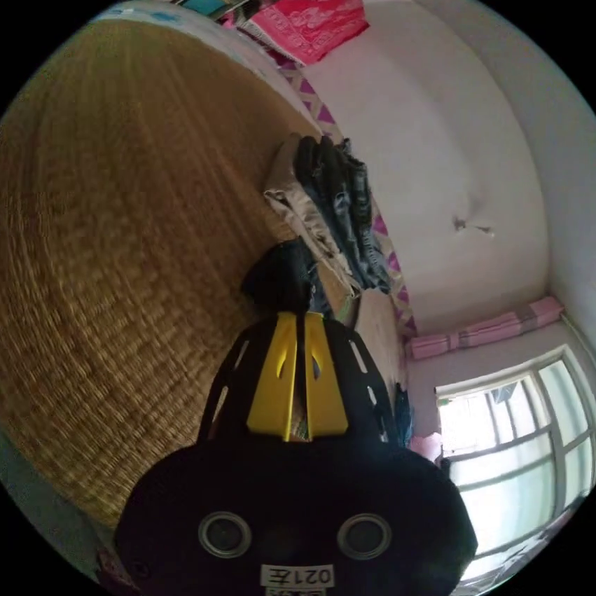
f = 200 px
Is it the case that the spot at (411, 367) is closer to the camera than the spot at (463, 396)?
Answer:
No.
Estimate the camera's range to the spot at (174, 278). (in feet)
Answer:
0.5
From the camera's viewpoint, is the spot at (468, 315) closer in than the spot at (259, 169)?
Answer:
No.
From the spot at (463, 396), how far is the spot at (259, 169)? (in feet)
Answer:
8.8
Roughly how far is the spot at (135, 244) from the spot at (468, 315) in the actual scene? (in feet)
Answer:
10.2
